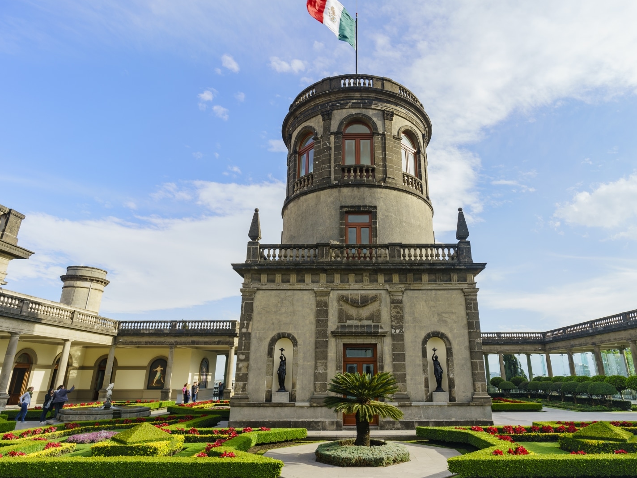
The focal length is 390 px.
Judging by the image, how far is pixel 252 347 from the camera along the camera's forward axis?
62.3 feet

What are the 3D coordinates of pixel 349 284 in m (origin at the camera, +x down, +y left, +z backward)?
(2.31, -1.70, -19.39)

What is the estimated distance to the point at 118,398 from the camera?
126ft

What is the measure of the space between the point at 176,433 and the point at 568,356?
38.0m

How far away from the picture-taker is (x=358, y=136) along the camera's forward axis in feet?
77.6

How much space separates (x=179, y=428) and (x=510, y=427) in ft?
43.8

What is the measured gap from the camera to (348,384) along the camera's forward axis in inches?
523

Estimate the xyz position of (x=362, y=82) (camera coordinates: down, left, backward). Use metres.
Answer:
(-9.88, -2.92, -24.38)

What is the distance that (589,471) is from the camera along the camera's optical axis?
9.06m

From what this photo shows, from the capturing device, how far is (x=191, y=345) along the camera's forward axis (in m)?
36.1

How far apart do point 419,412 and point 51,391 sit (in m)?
22.8

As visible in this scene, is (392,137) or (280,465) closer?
(280,465)

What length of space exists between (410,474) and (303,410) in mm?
8191

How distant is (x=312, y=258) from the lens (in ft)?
66.2

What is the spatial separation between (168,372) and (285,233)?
18901 millimetres

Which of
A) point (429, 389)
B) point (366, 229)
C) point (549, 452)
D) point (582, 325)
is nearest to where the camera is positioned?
point (549, 452)

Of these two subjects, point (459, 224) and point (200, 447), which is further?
point (459, 224)

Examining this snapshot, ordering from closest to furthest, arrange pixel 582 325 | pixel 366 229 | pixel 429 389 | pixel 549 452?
pixel 549 452
pixel 429 389
pixel 366 229
pixel 582 325

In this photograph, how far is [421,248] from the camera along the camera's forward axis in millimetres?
19825

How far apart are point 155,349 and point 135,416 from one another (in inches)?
651

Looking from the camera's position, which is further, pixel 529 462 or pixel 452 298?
pixel 452 298

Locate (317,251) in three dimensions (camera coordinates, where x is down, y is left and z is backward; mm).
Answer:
(632, -110, -20134)

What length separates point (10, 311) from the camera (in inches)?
1112
